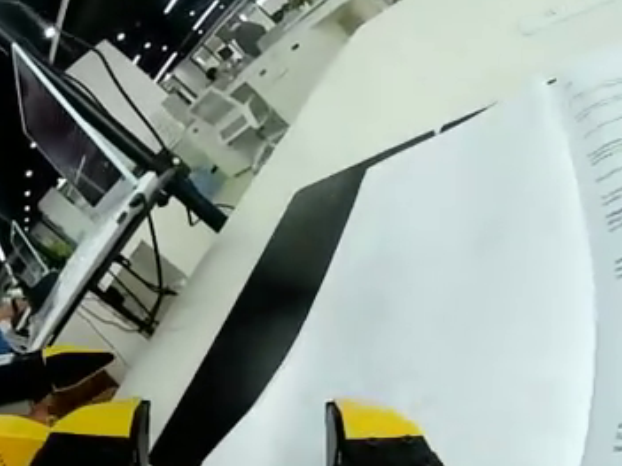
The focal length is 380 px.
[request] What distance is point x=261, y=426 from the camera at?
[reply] 20.3 cm
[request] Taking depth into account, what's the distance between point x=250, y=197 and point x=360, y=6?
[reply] 311.7 cm
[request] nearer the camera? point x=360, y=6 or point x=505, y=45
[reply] point x=505, y=45
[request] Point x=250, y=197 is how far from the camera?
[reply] 54.9 cm
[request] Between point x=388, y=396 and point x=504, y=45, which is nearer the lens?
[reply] point x=388, y=396
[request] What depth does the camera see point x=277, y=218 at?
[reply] 41.8 cm
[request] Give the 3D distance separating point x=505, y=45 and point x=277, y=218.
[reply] 31.9 cm
